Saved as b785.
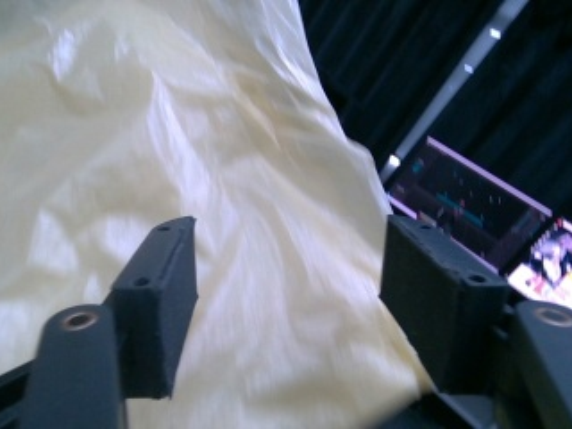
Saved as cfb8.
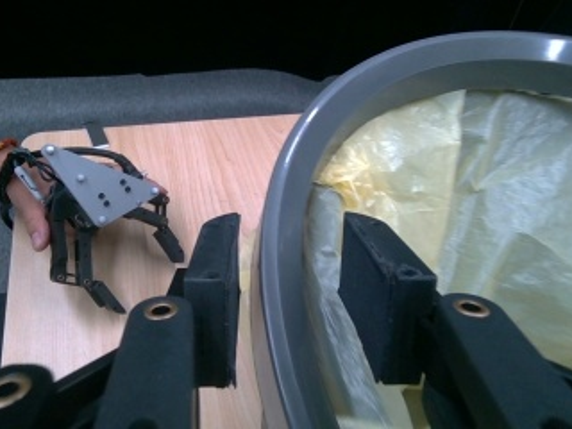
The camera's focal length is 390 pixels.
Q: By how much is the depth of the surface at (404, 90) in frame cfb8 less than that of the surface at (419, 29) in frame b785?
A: 1.91m
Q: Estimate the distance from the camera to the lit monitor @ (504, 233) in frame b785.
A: 1.79m
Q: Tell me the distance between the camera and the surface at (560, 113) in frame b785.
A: 1.84m
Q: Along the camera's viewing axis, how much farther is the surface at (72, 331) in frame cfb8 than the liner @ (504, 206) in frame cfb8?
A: 0.16m
